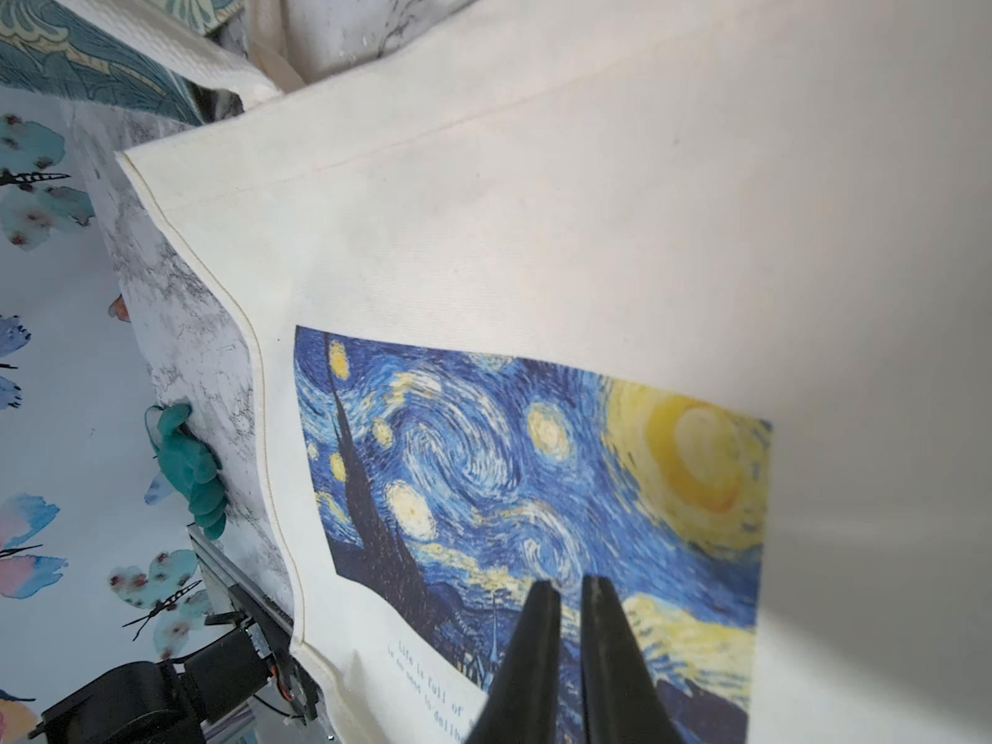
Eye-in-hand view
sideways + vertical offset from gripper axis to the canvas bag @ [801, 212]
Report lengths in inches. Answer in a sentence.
To center the canvas bag @ [801, 212] on the tool axis, the gripper moves 1.7 in to the right and 3.1 in up.
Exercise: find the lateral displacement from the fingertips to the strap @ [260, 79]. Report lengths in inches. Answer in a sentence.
Compared with the fingertips, the strap @ [260, 79] sits off to the side by 4.0 in to the left.
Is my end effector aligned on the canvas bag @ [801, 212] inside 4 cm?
No.
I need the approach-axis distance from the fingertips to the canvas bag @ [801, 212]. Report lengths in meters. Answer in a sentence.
Along where the gripper points, the separation between its tips and the canvas bag @ [801, 212] is 0.019 m.
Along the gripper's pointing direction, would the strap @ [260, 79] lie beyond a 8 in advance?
No.
